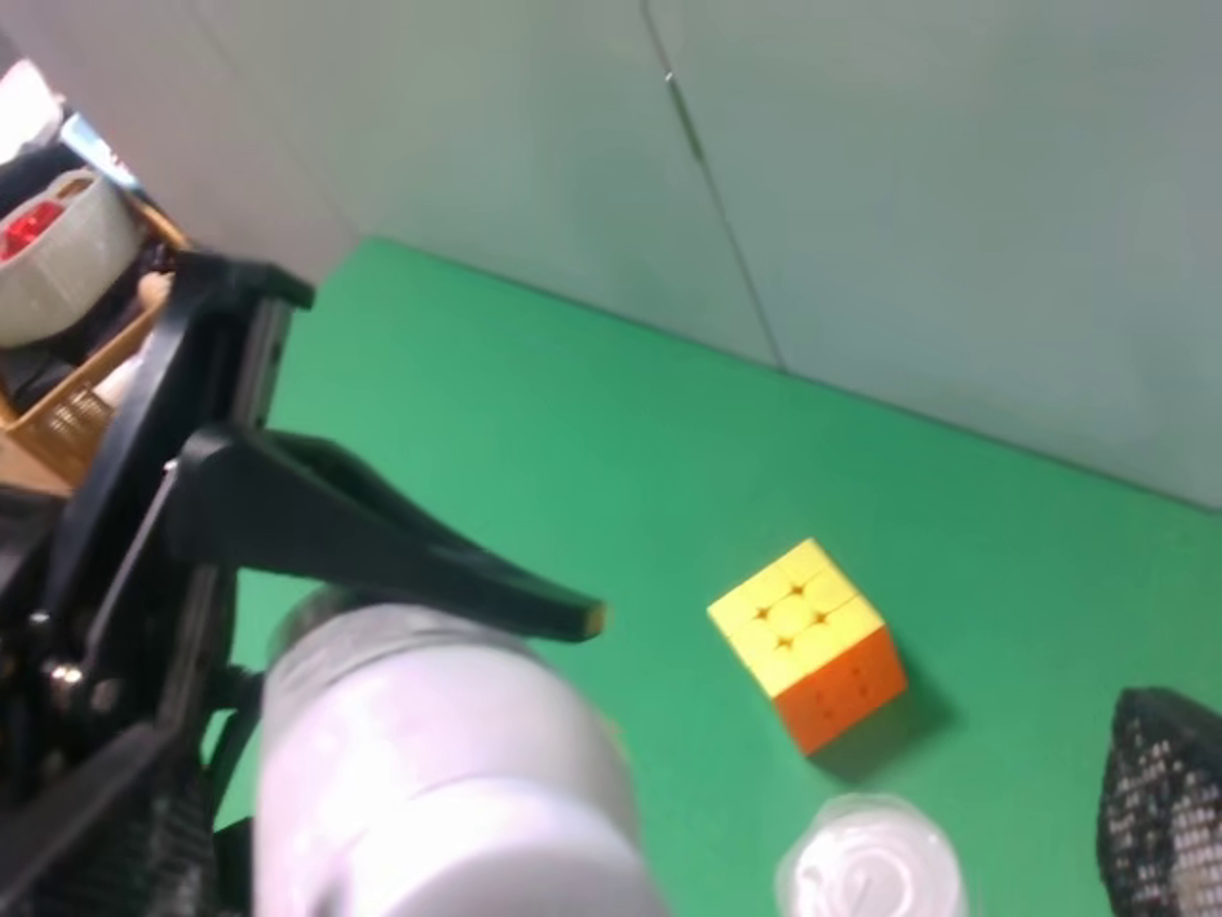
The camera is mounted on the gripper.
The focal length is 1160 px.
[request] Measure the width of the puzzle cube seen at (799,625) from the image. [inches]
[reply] 2.0 in
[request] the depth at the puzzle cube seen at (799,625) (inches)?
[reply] 17.7 in
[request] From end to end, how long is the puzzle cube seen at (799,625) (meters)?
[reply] 0.073 m
